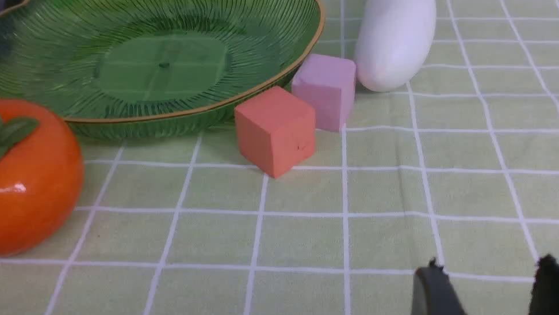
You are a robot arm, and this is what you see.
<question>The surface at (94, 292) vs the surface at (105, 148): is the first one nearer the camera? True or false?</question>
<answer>True</answer>
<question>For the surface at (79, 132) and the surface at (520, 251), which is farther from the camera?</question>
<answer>The surface at (79, 132)</answer>
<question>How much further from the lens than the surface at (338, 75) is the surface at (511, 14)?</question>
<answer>12.0 centimeters</answer>
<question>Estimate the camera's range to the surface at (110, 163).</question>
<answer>33.3 centimeters</answer>
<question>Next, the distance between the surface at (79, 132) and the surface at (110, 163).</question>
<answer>2.6 centimeters</answer>
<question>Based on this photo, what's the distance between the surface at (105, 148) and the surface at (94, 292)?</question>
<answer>11.4 centimeters</answer>
